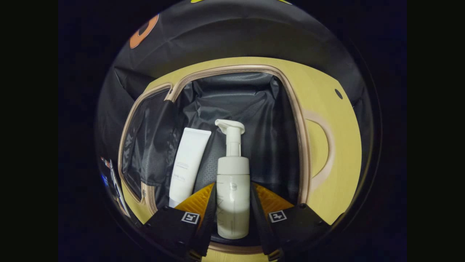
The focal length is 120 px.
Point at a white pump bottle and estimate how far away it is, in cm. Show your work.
Pixel: (233, 177)
Opposite edges: (216, 179), (249, 178)
Apparent size = sqrt((249 - 216)**2 + (179 - 178)**2) = 33 px
Real size ~ 3.3 cm
Depth = focal length * real size / apparent size = 120 * 3.3 / 33 = 12.0 cm
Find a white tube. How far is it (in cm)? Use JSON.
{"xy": [196, 137], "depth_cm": 21.3}
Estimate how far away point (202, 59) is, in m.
0.374
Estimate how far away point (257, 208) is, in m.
0.081
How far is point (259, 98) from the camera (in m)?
0.222
